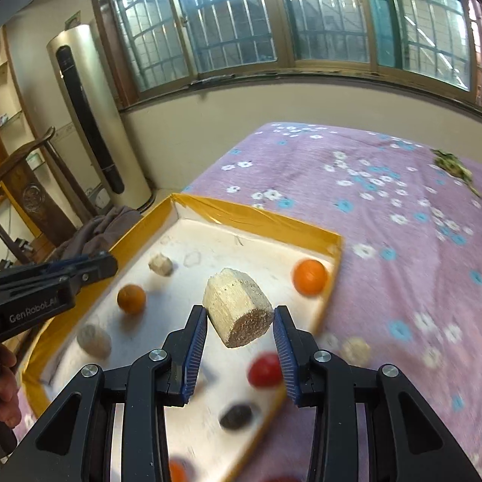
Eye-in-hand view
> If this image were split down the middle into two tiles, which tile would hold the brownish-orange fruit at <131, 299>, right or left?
Left
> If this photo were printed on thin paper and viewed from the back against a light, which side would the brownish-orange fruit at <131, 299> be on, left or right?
Right
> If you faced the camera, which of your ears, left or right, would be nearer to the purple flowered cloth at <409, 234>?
Left
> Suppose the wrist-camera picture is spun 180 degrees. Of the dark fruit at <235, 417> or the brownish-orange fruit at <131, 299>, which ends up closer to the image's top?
The dark fruit
